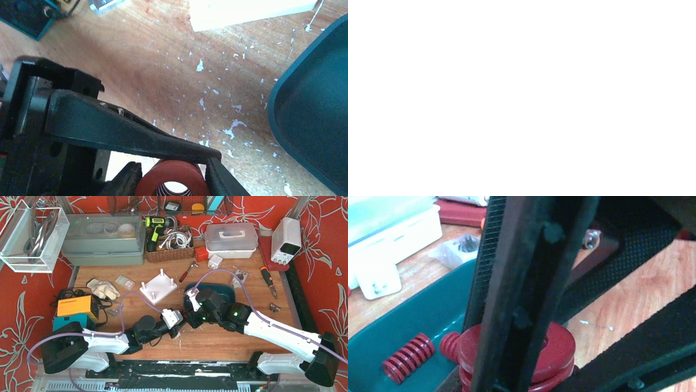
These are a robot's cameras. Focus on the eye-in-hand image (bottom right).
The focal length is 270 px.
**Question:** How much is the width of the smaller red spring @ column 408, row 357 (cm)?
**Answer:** 2.9 cm.

